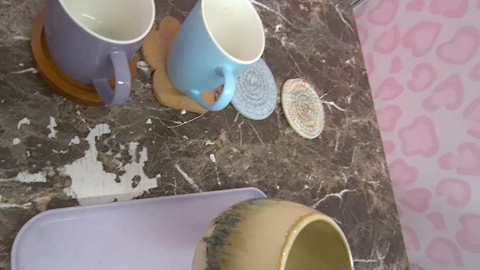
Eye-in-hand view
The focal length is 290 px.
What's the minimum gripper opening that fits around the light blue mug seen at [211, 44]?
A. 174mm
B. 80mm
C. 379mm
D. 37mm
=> B
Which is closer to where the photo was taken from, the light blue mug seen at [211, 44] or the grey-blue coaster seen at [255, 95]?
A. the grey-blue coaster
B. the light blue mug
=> B
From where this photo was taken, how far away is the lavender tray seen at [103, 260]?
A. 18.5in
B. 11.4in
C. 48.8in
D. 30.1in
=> B
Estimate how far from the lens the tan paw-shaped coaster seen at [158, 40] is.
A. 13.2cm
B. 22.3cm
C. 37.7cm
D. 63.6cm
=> C
